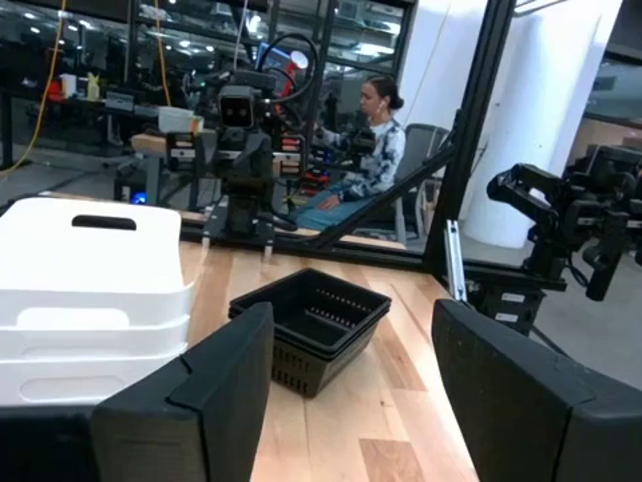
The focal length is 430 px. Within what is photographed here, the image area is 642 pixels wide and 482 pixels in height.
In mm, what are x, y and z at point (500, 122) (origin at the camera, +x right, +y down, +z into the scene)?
(1535, -1011, 3730)

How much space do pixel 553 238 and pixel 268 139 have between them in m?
0.601

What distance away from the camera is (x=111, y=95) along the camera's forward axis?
11.776 ft

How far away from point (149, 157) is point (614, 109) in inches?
176.04

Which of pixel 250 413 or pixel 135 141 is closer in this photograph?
pixel 250 413

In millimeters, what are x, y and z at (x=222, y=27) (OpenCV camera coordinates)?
(-832, -1799, 3636)

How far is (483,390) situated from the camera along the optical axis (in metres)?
0.080

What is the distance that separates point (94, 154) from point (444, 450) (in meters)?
4.210

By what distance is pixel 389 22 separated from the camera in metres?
4.048

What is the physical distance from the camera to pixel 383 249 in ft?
2.765

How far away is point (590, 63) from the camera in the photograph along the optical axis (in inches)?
138.17

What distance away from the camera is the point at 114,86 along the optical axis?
3.607 meters

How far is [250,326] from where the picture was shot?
89 millimetres

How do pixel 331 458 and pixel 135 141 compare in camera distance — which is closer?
pixel 331 458

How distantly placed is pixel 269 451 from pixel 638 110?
5268 millimetres

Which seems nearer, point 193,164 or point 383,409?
point 383,409

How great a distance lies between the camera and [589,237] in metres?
0.772

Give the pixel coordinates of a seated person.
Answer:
[375, 127]
